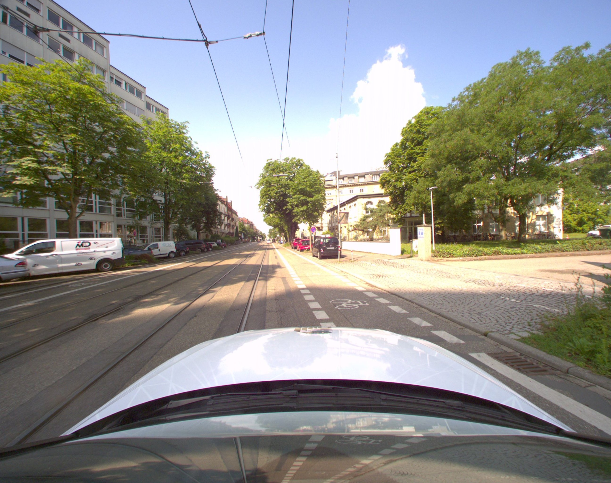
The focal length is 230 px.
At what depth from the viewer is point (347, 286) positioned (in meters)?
7.60

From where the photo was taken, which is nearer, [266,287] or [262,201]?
[266,287]

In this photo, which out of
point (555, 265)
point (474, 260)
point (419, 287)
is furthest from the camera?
point (474, 260)

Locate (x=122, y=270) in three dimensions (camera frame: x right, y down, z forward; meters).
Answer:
(-11.31, 1.79, 13.84)

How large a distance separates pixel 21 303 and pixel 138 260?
11900mm

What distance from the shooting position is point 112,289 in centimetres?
759

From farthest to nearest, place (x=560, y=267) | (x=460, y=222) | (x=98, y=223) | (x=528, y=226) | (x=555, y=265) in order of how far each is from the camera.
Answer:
(x=528, y=226) → (x=98, y=223) → (x=460, y=222) → (x=555, y=265) → (x=560, y=267)

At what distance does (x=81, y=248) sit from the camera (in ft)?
41.1

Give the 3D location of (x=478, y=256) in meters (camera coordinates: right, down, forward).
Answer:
(9.22, 0.88, 12.50)

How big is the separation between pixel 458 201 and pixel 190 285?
17981mm

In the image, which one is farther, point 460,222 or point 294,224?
point 294,224

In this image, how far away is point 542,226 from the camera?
100 ft

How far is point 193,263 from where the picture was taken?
636 inches

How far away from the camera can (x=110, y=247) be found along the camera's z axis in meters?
13.5

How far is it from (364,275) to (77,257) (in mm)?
15122

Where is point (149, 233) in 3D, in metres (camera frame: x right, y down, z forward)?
(-25.29, -1.00, 36.05)

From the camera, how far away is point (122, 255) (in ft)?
45.4

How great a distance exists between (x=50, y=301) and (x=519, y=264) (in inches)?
680

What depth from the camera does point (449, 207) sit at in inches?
764

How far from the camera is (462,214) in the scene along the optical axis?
21.8 metres

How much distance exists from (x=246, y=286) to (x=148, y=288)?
3.29 meters

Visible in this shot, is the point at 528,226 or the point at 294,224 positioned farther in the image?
the point at 294,224

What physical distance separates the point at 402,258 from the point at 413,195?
33.0ft
